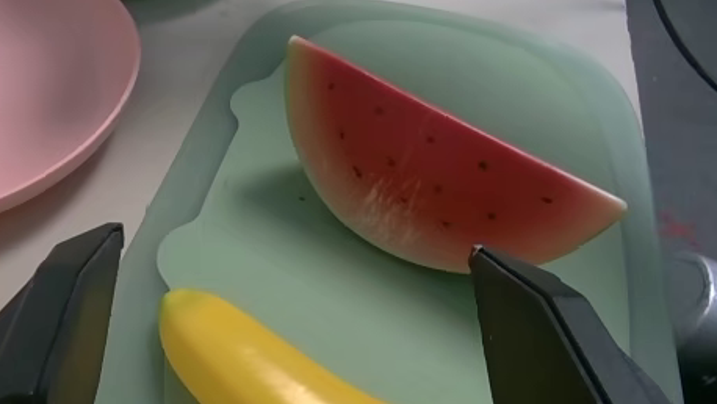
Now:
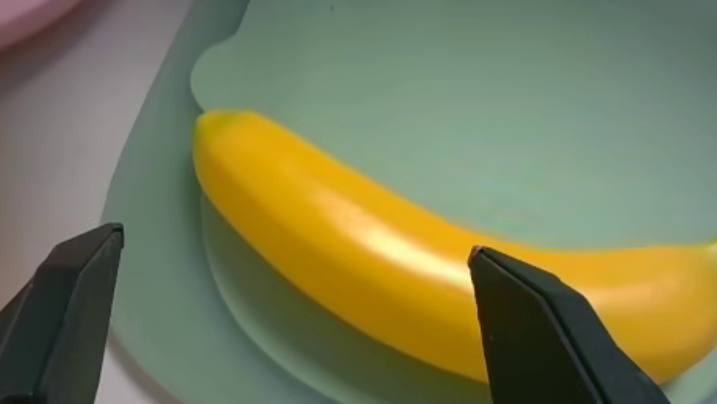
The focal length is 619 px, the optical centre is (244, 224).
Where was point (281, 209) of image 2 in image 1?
[240, 386]
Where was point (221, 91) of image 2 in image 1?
[184, 268]
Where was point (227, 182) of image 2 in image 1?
[193, 359]
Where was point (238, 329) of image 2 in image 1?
out of view
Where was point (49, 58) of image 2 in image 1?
[28, 229]
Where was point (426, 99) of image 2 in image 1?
[359, 283]
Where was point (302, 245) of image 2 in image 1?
out of view
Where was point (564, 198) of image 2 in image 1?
[474, 374]
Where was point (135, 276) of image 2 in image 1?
out of view
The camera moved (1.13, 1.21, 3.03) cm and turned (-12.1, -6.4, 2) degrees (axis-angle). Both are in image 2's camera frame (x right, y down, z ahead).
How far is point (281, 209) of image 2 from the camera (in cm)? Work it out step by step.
Match in image 1: (240, 386)
Lens distortion: small
Without the rotation = (240, 386) rotated by (12.1, 6.4, -2) degrees = (312, 251)
Shift in y = 251 - 209 = 42 px
Pixels from centre = 251 - 224 = 27 px
Depth = (focal length × move down - pixels from centre × move ahead) / shift = (619 × 1.21 - 27 × 3.03) / 42 = (748.99 - 81.81) / 42 = 667.18 / 42 = 15.9 cm
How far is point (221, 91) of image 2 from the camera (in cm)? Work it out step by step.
Match in image 1: (184, 268)
Lens distortion: small
Without the rotation = (184, 268) rotated by (12.1, 6.4, -2) degrees = (253, 137)
Shift in y = 137 - 91 = 46 px
Pixels from centre = 137 - 224 = -87 px
Depth = (focal length × move down - pixels from centre × move ahead) / shift = (619 × 1.21 - (-87) × 3.03) / 46 = (748.99 - (-263.61)) / 46 = 1012.6 / 46 = 22.0 cm
